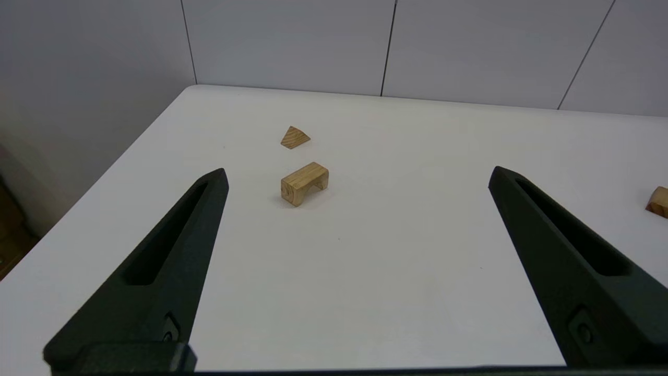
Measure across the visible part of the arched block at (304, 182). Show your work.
Real span ≈ 6.9 cm
Endpoints: (282, 197), (326, 168)
Span in pixels = √((326 - 282)² + (197 - 168)²) = 53 px
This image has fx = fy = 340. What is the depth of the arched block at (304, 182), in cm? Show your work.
Distance from the camera = focal length · real span / span in pixels = 340 · 6.9 / 53 = 44.3 cm
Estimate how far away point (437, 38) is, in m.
0.65
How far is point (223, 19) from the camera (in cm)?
63.6
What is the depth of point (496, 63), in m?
0.68
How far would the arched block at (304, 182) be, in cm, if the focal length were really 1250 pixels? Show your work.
Distance from the camera = focal length · real span / span in pixels = 1250 · 6.9 / 53 = 162.7 cm
